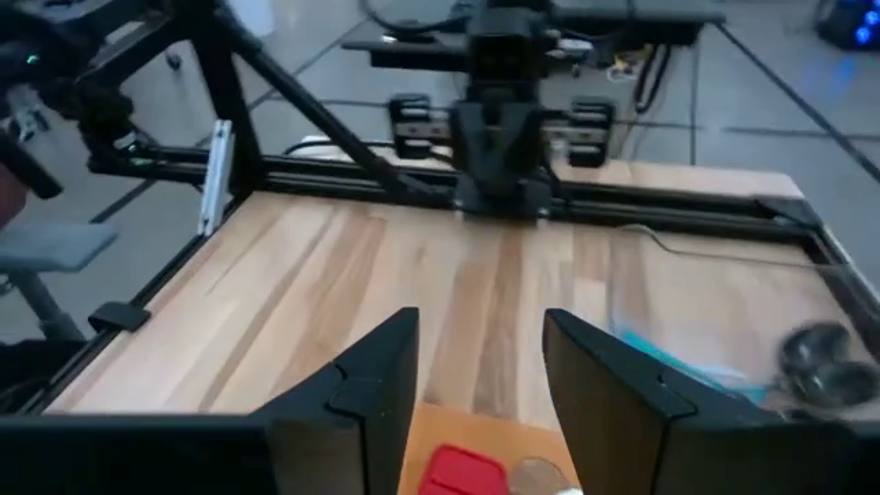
What's the approach-axis offset to the red lid from the fingertips?
Options: 4.1 inches | 2.6 inches
4.1 inches

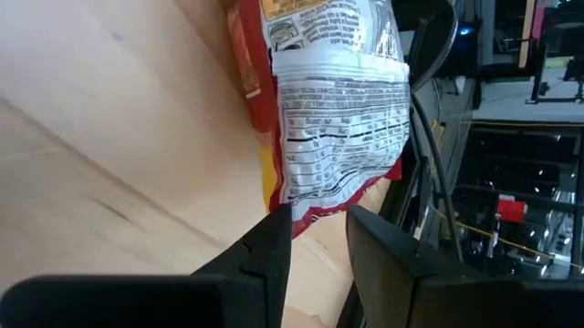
What's the approach-axis offset to the red-and-white crinkly snack packet at [338, 101] from the fingertips?
Options: 1.0 inches | 1.5 inches | 0.6 inches
0.6 inches

